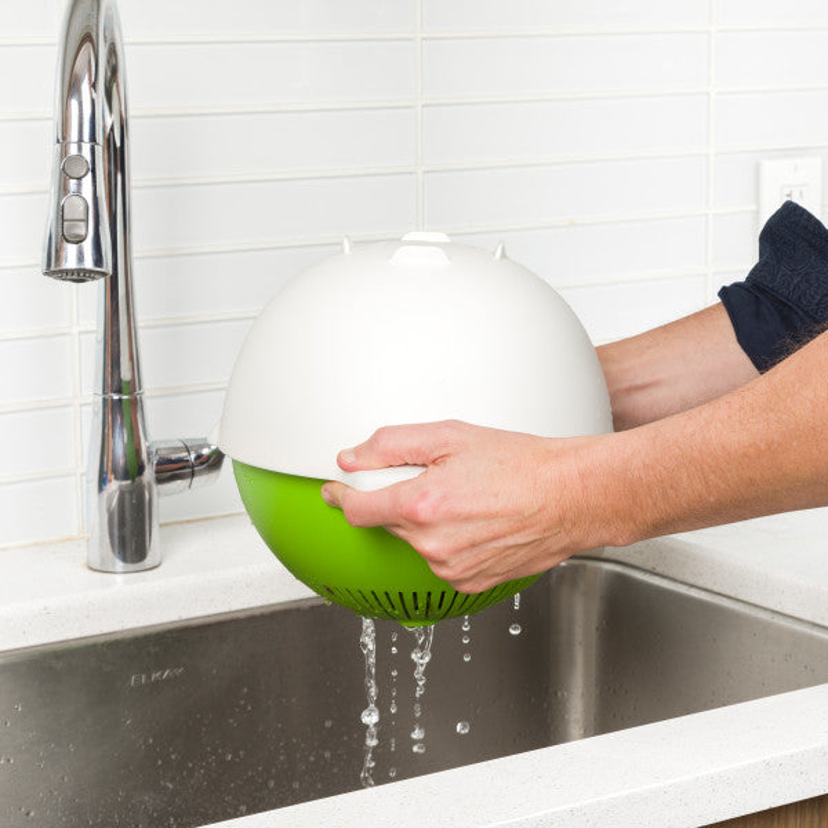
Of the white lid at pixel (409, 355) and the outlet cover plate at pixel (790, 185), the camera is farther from the outlet cover plate.
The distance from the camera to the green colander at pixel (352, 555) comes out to five feet.
